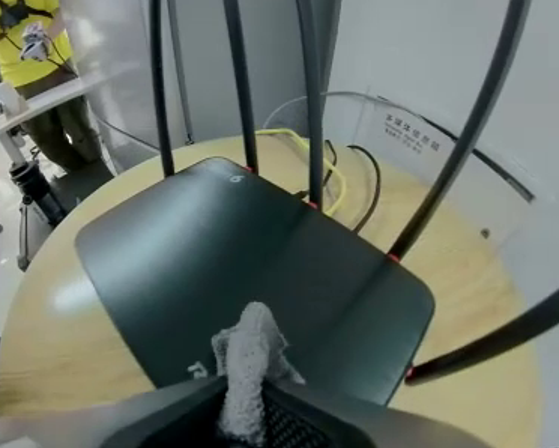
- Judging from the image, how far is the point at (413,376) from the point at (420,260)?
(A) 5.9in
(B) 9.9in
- A
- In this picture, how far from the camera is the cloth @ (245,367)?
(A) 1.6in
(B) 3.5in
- B
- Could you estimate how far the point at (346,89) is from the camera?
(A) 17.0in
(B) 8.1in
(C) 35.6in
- A
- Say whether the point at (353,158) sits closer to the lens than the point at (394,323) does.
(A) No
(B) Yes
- A
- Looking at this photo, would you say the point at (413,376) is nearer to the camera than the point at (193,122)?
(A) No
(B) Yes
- B
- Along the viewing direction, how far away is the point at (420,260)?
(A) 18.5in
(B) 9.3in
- B
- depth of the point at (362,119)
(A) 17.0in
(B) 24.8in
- A
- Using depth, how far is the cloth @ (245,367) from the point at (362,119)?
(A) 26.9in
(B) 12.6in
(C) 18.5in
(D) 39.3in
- C
